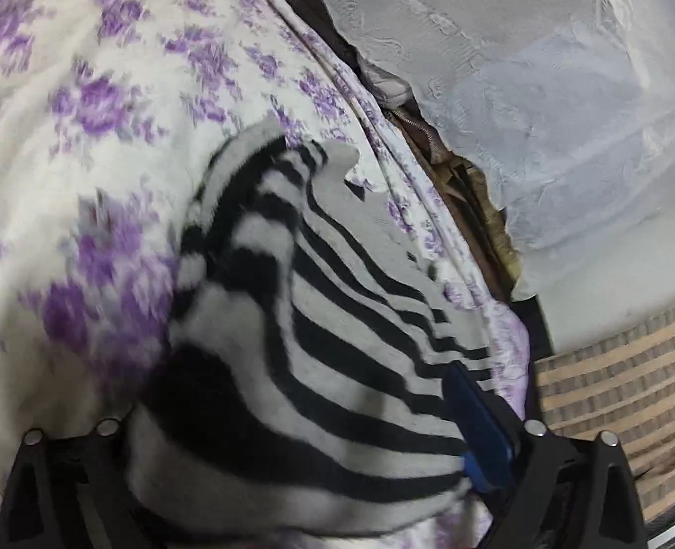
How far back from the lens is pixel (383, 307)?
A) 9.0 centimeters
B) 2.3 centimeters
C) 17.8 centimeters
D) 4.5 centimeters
C

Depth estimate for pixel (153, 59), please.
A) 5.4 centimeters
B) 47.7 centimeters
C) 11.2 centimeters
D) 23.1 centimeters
C

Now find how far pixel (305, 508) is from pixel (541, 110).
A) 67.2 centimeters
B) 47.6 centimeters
A

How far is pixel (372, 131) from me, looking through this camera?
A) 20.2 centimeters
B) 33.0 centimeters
B

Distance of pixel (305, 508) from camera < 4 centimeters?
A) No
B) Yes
A

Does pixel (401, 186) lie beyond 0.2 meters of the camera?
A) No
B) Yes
B

